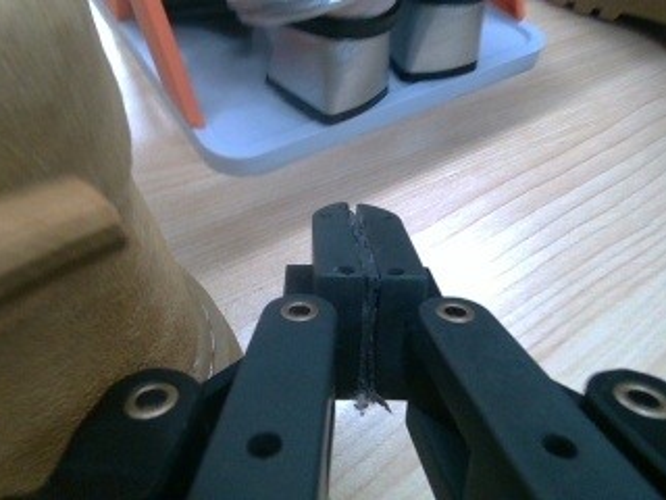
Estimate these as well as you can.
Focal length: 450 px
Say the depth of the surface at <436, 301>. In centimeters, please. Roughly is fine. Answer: 8
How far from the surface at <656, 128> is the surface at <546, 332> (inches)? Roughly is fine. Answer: 7
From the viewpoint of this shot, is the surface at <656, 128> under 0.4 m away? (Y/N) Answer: Y.
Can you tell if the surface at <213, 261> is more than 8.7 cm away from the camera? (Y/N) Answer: Y.
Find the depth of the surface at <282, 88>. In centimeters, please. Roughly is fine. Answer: 25
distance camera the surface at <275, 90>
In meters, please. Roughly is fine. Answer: 0.25
